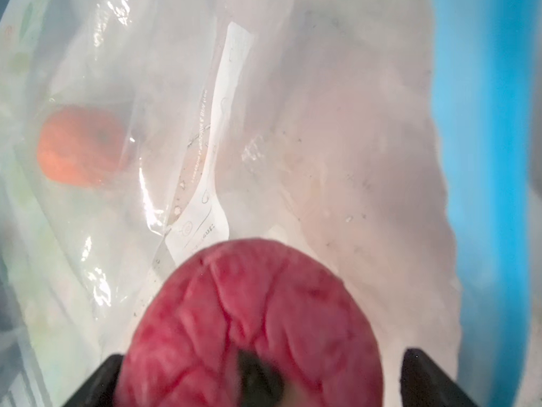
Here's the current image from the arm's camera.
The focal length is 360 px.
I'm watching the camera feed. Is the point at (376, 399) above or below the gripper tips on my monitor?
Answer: Below.
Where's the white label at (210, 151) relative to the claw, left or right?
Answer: Left.
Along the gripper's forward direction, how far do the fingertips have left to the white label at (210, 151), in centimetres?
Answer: About 16.8 centimetres.
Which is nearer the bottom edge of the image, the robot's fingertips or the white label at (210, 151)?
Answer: The robot's fingertips.
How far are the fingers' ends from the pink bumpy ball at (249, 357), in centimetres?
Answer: About 2.4 centimetres.
